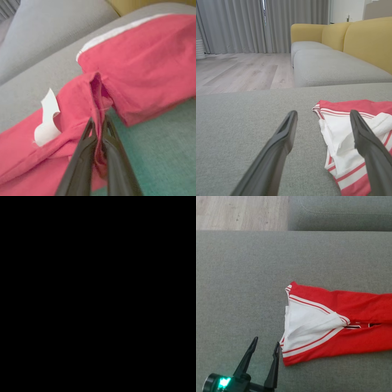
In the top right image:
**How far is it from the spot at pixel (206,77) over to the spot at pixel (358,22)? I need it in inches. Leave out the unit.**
75.9

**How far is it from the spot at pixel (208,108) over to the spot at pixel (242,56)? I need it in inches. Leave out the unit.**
121.2

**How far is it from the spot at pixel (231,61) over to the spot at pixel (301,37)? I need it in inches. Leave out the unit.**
54.2

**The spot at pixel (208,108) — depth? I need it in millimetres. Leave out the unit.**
374

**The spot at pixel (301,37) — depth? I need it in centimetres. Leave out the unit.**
267.1

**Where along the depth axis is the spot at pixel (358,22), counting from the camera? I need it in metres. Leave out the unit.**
1.273

